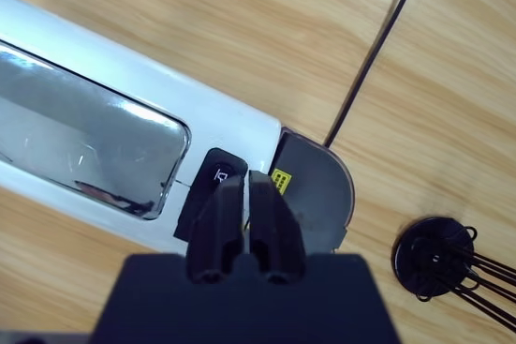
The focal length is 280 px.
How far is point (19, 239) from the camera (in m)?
0.35
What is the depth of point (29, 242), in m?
0.35
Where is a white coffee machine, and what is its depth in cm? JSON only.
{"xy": [61, 123], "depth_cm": 12.4}
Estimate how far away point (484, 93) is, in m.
0.35
